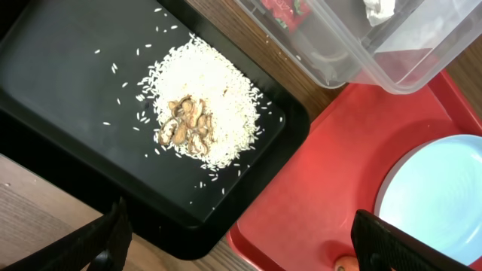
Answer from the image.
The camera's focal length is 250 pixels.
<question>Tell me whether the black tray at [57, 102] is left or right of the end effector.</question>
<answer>Hmm, left.</answer>
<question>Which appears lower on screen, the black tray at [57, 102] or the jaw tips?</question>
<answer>The jaw tips are lower in the photo.</answer>
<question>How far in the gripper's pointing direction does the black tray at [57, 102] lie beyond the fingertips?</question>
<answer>14.4cm along the approach axis.</answer>
